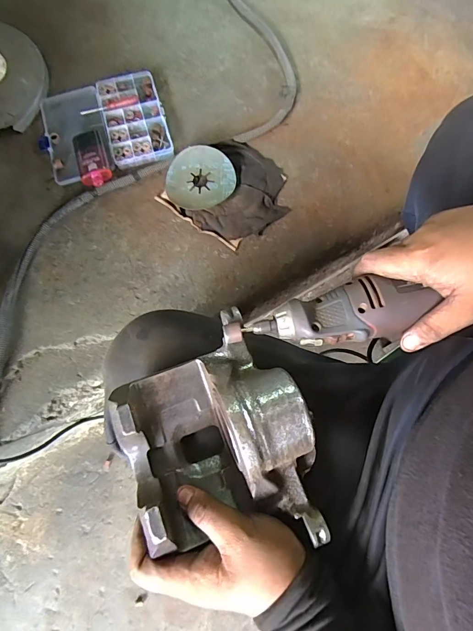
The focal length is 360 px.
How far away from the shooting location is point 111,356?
0.329m

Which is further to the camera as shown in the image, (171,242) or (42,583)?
(42,583)

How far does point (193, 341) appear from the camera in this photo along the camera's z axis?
31.7 cm

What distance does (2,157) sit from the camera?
0.607 m

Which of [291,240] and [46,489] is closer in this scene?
[291,240]

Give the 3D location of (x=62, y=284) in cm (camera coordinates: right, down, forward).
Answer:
(-26.0, -4.7, 54.2)

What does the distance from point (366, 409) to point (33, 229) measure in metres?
0.542

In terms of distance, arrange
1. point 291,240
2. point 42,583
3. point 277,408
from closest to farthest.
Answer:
point 277,408
point 291,240
point 42,583

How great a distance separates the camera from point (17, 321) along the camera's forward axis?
20.34 inches

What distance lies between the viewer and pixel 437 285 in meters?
0.247

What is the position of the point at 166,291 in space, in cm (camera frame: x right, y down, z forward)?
(-10.4, -3.5, 53.9)

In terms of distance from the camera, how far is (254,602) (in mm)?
229

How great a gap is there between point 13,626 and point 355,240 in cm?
85.2

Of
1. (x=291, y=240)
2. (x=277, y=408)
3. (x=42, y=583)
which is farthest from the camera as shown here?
(x=42, y=583)

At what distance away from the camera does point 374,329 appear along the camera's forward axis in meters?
0.263

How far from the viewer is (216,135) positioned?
2.063 ft

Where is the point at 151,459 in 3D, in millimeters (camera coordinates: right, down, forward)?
(-63, 108, 273)

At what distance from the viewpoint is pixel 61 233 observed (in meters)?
0.567

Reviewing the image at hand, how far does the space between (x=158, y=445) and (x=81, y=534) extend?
1.685 feet

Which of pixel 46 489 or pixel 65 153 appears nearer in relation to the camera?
pixel 65 153

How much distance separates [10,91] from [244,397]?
2.289 ft

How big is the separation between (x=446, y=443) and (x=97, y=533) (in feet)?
2.162

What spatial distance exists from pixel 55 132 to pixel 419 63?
66.0 centimetres
